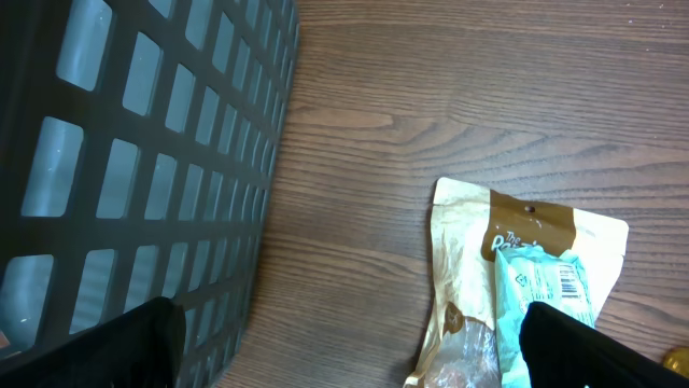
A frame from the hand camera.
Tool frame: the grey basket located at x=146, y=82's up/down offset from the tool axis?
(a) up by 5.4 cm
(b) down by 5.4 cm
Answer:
a
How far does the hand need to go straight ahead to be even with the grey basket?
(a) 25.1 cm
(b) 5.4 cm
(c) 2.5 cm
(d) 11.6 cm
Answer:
b
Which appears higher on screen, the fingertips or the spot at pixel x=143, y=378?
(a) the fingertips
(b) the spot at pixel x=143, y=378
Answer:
a
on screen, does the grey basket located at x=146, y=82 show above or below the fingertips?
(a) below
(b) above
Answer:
b
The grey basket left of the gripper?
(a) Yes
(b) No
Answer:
a
